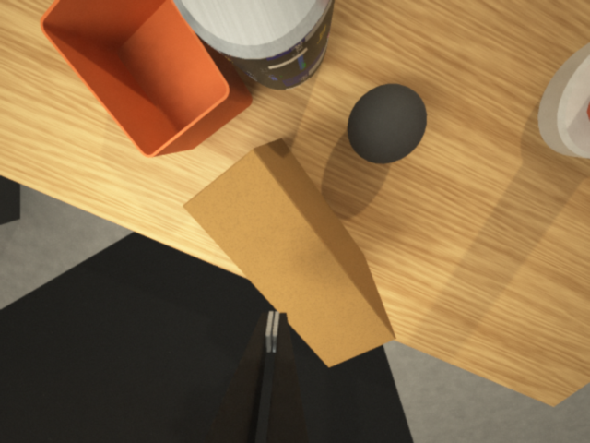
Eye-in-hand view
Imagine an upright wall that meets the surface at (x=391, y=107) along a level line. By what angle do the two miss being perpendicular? approx. 25°
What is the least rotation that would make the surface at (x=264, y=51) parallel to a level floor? approx. 45°
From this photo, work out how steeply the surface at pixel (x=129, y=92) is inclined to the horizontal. approx. 90°
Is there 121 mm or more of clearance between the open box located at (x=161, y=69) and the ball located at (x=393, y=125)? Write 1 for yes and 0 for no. 0
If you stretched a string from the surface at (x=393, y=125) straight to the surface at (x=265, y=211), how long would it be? approx. 104 mm
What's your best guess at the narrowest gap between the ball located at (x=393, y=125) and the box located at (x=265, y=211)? approx. 45 mm
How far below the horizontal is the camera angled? approx. 68°
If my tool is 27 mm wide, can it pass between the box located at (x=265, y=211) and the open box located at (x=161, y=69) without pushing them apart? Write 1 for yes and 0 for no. 1
